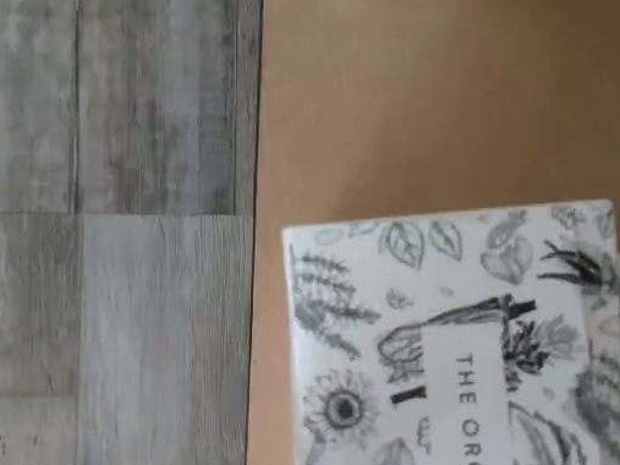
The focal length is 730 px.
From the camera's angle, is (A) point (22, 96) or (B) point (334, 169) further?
(A) point (22, 96)

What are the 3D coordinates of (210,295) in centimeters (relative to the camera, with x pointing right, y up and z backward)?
(-5.3, -3.4, -39.7)

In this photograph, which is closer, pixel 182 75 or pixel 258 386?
pixel 258 386

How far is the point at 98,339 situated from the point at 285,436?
131 millimetres

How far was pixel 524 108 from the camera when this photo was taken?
327 mm

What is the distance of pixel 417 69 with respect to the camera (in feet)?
1.074

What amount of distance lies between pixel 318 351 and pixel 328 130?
0.651ft

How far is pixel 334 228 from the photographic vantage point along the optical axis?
0.468ft

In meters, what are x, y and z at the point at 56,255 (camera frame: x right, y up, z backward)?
(-0.136, -0.012, -0.397)

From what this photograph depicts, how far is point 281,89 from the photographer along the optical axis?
32.8 cm

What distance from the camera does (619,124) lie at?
327 mm

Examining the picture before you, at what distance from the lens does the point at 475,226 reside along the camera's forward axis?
0.140 metres

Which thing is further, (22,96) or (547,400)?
(22,96)

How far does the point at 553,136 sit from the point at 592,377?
0.685ft

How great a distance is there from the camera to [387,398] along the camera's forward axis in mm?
137

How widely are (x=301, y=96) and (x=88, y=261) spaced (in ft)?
0.508

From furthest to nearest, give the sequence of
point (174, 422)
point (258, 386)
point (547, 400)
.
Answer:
1. point (174, 422)
2. point (258, 386)
3. point (547, 400)

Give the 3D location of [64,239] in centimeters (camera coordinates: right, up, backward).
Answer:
(-13.3, -0.4, -39.7)

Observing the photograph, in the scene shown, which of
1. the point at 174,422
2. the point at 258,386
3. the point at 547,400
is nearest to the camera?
the point at 547,400

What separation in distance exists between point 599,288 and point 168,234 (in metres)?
0.290

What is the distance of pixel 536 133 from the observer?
0.326 m

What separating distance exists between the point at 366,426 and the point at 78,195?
0.300 metres

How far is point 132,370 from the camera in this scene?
394 millimetres
